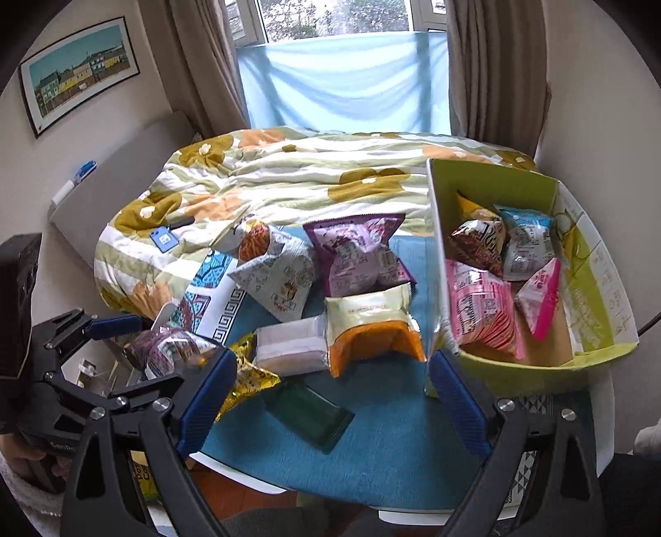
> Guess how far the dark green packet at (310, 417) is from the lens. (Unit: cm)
24.7 cm
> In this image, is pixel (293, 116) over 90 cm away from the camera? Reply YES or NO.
YES
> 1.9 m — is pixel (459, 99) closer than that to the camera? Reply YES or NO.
YES
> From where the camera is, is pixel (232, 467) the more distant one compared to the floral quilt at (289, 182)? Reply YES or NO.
NO
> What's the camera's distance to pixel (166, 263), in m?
0.732 m
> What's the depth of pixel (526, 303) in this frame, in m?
0.244 m
